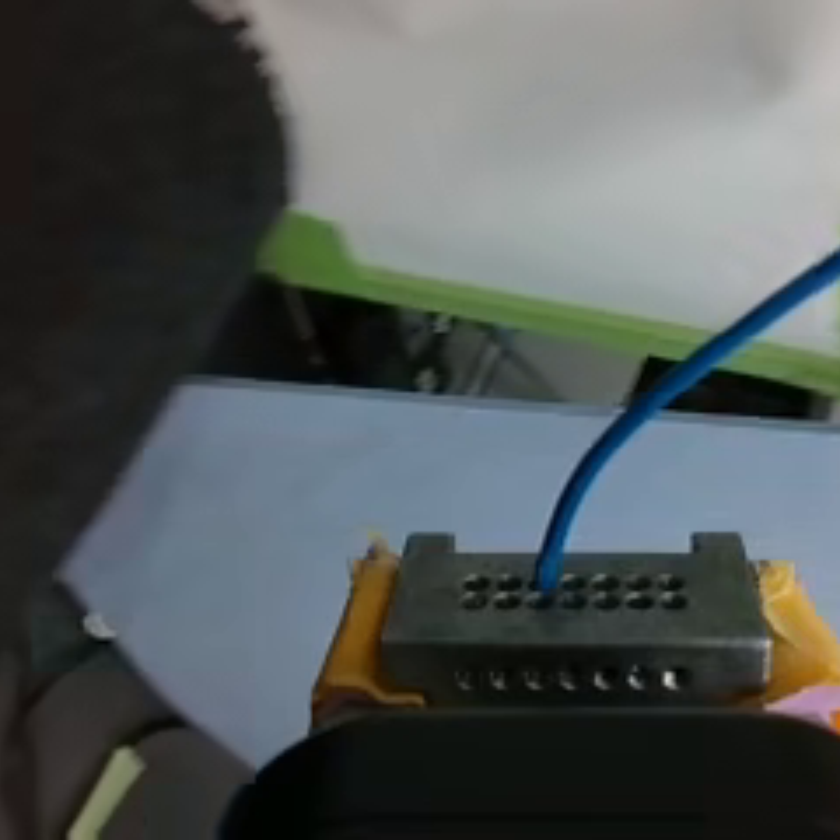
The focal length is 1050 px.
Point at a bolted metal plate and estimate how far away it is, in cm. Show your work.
Position in the image: (645, 638)
Edges: (386, 621), (761, 621)
Size in the image = 761 − 386 = 375 px
Actual size ≈ 4.0 cm
Distance = focal length × actual size ÷ size in the image = 1050 × 4.0 ÷ 375 = 11.2 cm
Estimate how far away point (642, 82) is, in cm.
36.6
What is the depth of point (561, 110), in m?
0.395
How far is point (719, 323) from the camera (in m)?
0.451
